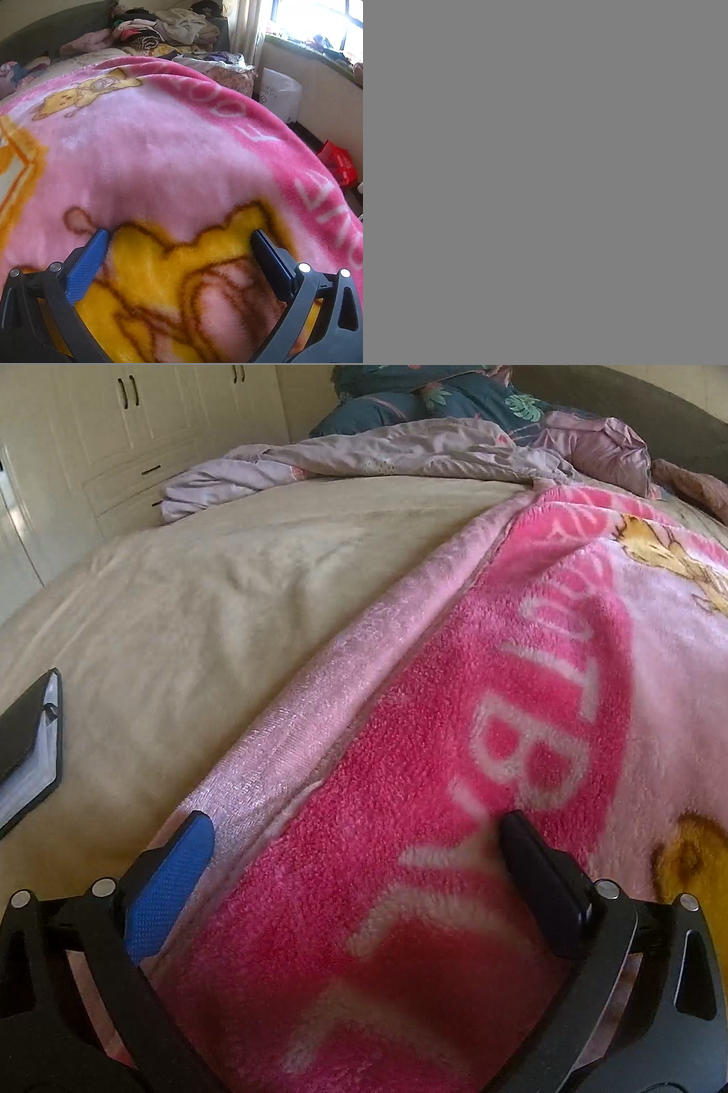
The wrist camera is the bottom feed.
**Question:** Which is at less depth: the pink blanket seen at (x=493, y=701) or the beige sheet seen at (x=186, y=617)? Use a full sentence.
**Answer:** Of the pink blanket seen at (x=493, y=701) and the beige sheet seen at (x=186, y=617), nearest the camera position is the pink blanket.

**Question:** How far is pixel (x=623, y=715) from me, looking through this camera? Use a full sentence.
**Answer:** The camera is separated from pixel (x=623, y=715) by 107mm.

**Question:** How far into the scene is pixel (x=385, y=823), counting from the camera? Use a full sentence.
**Answer:** Looking through the camera, pixel (x=385, y=823) is about 99mm away.

**Question:** How much is the distance from pixel (x=287, y=771) to the beige sheet seen at (x=186, y=617)? Use a full sentence.
**Answer:** distance from pixel (x=287, y=771) to the beige sheet seen at (x=186, y=617) is roughly 175mm

**Question:** How far from the pink blanket seen at (x=493, y=701) is pixel (x=623, y=715)? Use a full sentence.
**Answer:** A straight line from pixel (x=623, y=715) to the pink blanket seen at (x=493, y=701) would be 55mm long.

